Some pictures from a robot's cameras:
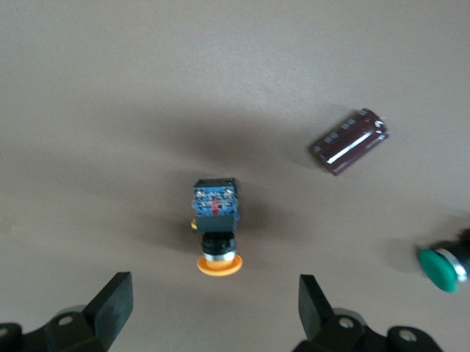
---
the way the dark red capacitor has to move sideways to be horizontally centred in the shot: left.
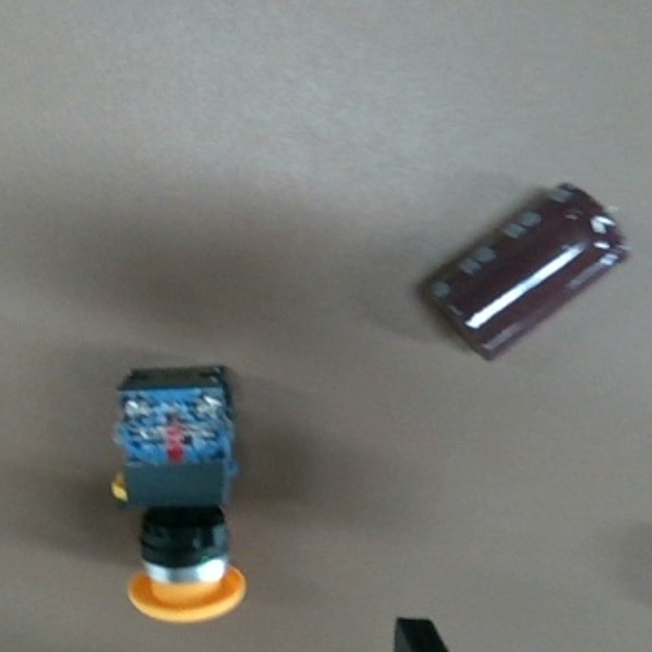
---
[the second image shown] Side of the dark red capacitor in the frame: right.
